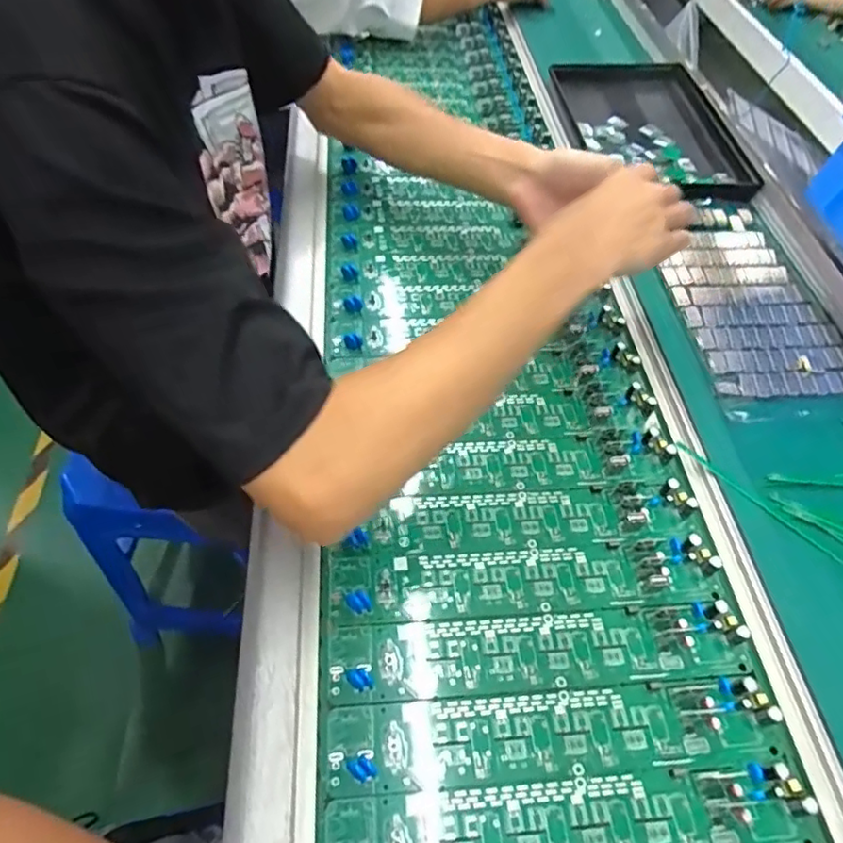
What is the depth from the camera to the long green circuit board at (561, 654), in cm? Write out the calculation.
Opposite edges: (324, 668), (742, 638)
Actual span across the view ≈ 27.5 cm
Span in pixels = √((742 − 324)² + (668 − 638)²) = 419 px
Focal length ≈ 580 px
Depth = focal length × actual span ÷ span in pixels = 580 × 27.5 ÷ 419 = 38.1 cm
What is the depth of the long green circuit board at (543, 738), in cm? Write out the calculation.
Opposite edges: (325, 755), (756, 718)
Actual span across the view ≈ 26.3 cm
Span in pixels = √((756 − 325)² + (755 − 718)²) = 433 px
Depth = focal length × actual span ÷ span in pixels = 580 × 26.3 ÷ 433 = 35.2 cm
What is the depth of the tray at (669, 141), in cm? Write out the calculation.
Opposite edges: (550, 76), (763, 181)
Actual span across the view ≈ 30.3 cm
Span in pixels = √((763 − 550)² + (181 − 76)²) = 237 px
Depth = focal length × actual span ÷ span in pixels = 580 × 30.3 ÷ 237 = 74.2 cm
